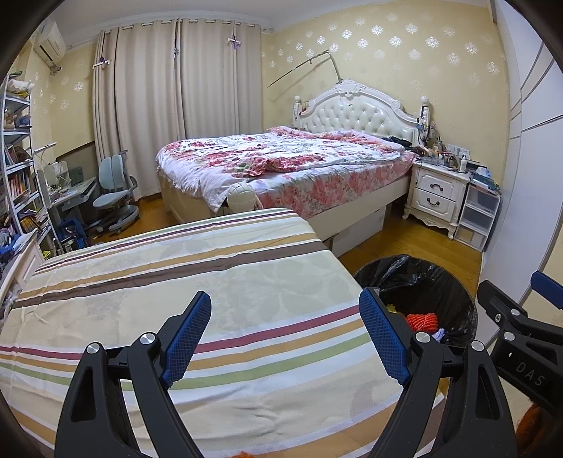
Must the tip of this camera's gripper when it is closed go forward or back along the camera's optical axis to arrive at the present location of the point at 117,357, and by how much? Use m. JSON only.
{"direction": "back", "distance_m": 0.077}

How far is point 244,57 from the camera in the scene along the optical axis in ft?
7.785

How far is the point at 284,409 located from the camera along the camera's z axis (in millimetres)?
141

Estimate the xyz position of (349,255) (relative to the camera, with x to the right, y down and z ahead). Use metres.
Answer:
(0.428, 0.125, 1.366)

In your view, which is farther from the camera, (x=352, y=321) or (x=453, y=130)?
(x=453, y=130)

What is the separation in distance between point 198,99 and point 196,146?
1163mm

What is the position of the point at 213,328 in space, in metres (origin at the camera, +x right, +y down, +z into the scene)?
(-0.080, 0.103, 0.219)

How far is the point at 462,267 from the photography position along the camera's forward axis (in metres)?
1.147

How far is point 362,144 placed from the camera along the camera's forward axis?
1.617 m

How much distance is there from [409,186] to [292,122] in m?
2.017

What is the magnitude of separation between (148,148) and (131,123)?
0.427 meters

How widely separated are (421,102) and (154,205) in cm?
322.1

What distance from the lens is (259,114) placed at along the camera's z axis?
300.0 cm

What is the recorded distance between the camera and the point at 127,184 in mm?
2004

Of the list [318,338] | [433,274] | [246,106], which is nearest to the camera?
[318,338]

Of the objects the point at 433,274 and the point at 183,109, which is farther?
the point at 183,109

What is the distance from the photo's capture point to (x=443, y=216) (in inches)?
57.12

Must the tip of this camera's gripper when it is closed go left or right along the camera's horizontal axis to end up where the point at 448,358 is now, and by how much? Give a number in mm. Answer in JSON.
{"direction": "right", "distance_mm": 62}

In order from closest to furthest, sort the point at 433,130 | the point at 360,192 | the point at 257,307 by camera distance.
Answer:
1. the point at 257,307
2. the point at 360,192
3. the point at 433,130

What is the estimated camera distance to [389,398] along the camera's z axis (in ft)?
0.456

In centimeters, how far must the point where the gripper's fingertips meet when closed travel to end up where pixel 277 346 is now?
10.3

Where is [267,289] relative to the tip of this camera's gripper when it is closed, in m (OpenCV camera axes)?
(-0.021, 0.033, 0.144)

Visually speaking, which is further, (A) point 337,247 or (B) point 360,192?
(A) point 337,247

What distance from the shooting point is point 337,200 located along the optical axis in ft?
3.374

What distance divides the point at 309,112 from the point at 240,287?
2.917 m

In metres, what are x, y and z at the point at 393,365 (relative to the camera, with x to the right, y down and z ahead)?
(0.042, 0.050, 0.065)

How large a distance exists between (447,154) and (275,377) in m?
2.173
